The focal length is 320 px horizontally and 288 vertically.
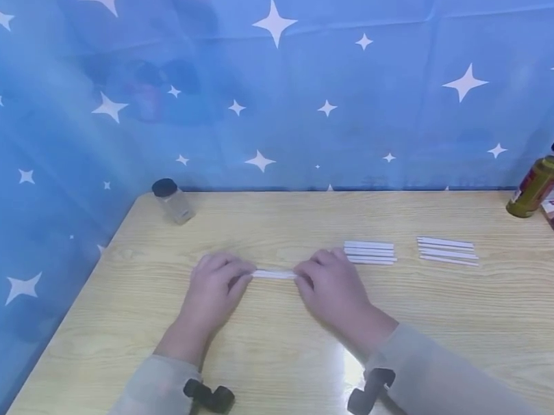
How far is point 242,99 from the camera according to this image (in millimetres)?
555

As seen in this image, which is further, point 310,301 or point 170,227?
point 170,227

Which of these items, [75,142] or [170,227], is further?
[170,227]

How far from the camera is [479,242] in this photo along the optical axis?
0.539 metres

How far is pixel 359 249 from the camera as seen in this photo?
56.3 cm

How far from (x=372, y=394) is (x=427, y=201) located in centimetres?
39.3

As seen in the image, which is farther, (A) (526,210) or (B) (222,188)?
(B) (222,188)

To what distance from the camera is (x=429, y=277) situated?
1.682ft

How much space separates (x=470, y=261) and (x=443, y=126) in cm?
25.8

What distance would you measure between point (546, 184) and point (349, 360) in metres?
0.444

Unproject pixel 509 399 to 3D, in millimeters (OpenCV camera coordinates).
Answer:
(274, 252, 368)

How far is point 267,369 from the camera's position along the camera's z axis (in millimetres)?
465

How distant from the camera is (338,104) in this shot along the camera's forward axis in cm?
53.0

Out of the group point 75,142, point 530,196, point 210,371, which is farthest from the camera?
point 75,142

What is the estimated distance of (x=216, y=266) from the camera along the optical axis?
53.2cm

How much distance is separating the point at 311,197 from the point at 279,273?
0.643 ft

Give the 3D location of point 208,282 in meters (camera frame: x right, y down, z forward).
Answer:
(-0.104, 0.128, 0.509)

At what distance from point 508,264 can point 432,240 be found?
0.122 meters

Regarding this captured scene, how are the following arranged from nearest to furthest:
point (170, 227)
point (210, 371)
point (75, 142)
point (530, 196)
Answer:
point (210, 371) → point (530, 196) → point (75, 142) → point (170, 227)

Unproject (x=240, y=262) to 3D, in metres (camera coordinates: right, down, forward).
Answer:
(-0.061, 0.103, 0.553)

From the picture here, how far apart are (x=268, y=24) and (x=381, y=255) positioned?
0.435 metres

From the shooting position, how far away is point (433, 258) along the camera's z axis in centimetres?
53.6

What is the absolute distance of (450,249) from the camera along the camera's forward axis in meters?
0.541
